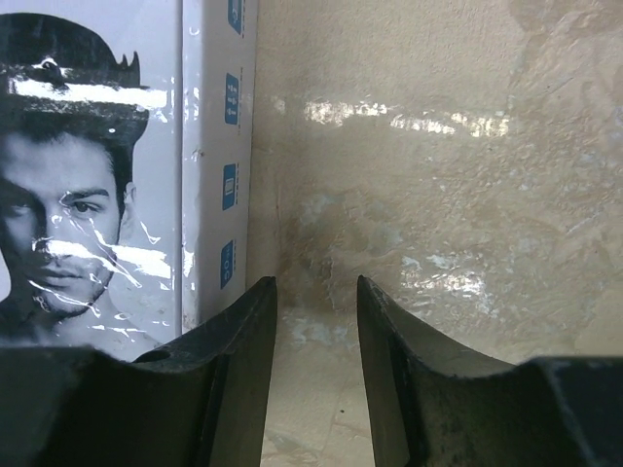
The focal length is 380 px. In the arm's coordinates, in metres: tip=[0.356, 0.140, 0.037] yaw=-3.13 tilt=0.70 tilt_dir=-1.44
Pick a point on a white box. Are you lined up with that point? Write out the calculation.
White box: at (81, 284)
Going straight down, the gripper lands at: (322, 268)
Offset right in the picture: about -0.070 m
Offset up in the picture: about 0.010 m, after correcting for the viewing angle (in raw pixels, the point is below the landing spot)
Picture right, in the arm's axes = (cos(yaw), sin(yaw)) = (cos(-3.13), sin(-3.13)) = (-1.000, -0.012)
Picture up, in the arm's axes = (-sin(yaw), cos(yaw)) = (0.012, -1.000)
Move = offset right * picture right + offset up * picture up = -0.070 * (-1.000, -0.012) + 0.010 * (0.012, -1.000) = (0.070, -0.009) m
Goal = tip + move = (0.356, 0.140) + (0.070, -0.009) = (0.426, 0.131) m
Length of the move = sqrt(0.070^2 + (-0.009)^2) = 0.071 m
Lined up (within 0.02 m)? 0.071 >= 0.02, so no
